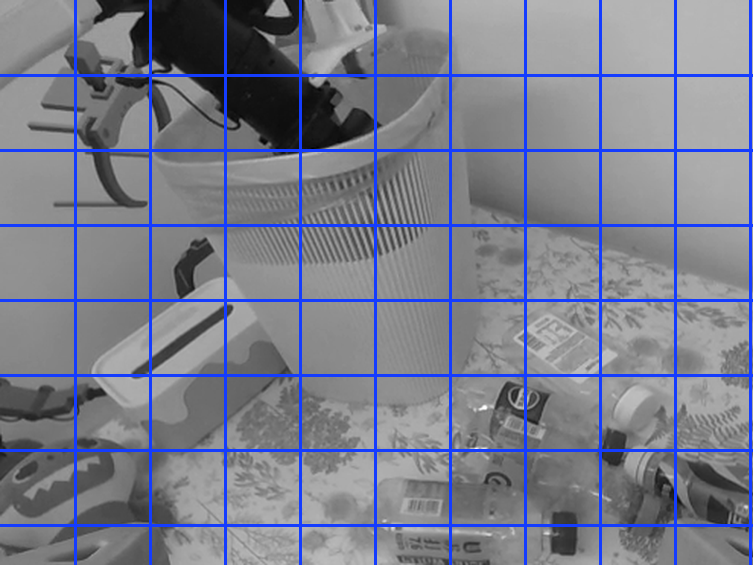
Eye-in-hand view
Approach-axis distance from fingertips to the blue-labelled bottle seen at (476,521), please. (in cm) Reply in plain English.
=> Along the tool axis, the blue-labelled bottle seen at (476,521) sits beyond the tool tip by 27.8 cm.
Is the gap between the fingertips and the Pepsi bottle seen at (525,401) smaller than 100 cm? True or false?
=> true
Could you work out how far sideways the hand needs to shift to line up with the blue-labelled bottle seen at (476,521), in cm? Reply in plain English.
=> Relative to the jaws, the side-to-side position of the blue-labelled bottle seen at (476,521) is 5.1 cm to the right.
